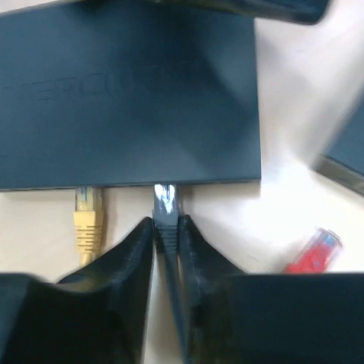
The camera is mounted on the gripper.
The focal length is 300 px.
The fingertips lie closer to one of the yellow plug seen at (x=88, y=216) and the dark plug seen at (x=166, y=202): the dark plug.
The off-center distance of the dark switch seen at (x=115, y=98) from the gripper centerline is 0.024 metres left.
Aligning the TCP with the loose red plug seen at (x=313, y=254) requires a shift to the right.
Measured along the approach axis, the fingertips are short of the dark switch seen at (x=115, y=98) by 0.043 metres.
